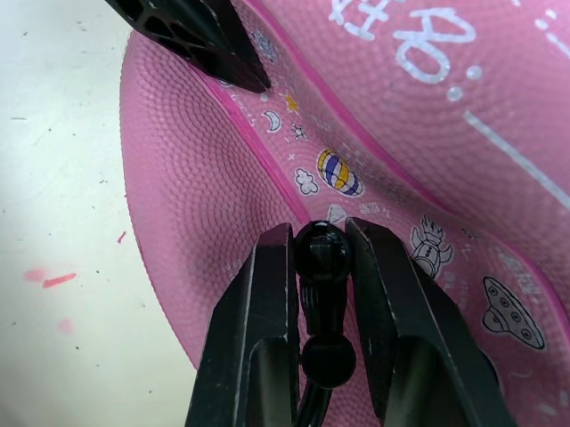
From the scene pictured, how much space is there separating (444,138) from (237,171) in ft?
0.20

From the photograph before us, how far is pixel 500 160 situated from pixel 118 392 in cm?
17.7

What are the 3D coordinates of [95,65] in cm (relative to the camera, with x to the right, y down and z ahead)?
(-11.7, -8.8, 21.2)

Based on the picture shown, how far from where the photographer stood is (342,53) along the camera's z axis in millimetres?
66

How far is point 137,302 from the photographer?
0.17 metres

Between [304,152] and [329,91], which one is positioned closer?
[329,91]

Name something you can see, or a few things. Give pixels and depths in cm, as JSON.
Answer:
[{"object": "black fitting", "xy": [321, 253], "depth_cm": 9.4}]

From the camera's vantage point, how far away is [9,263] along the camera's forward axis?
0.17 meters

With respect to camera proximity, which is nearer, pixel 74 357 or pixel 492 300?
pixel 492 300

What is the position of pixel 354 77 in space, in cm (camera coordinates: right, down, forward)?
(1.3, -2.5, 6.6)

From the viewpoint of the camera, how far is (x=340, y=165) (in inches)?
4.23

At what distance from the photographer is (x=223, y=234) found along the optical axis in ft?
0.33

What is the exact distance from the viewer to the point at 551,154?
0.06m

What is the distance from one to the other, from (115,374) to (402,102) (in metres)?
0.17

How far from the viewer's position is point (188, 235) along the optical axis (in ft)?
0.32

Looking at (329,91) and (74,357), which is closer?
(329,91)

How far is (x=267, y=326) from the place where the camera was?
0.06 m

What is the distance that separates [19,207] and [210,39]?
5.95 inches
